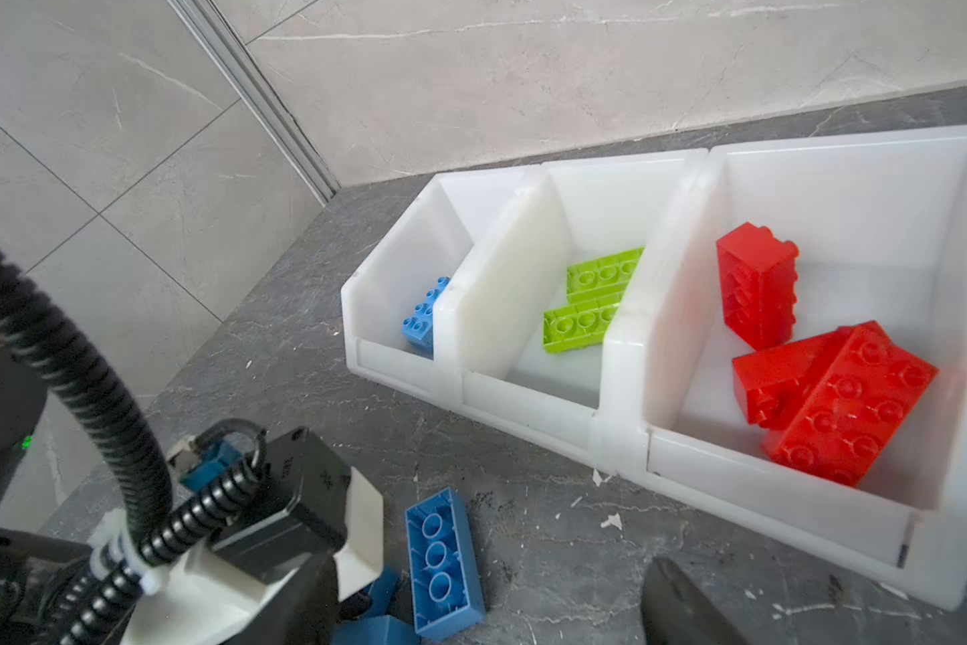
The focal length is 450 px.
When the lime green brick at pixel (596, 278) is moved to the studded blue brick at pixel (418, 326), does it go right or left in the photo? left
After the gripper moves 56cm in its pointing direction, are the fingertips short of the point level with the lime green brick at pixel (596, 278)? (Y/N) N
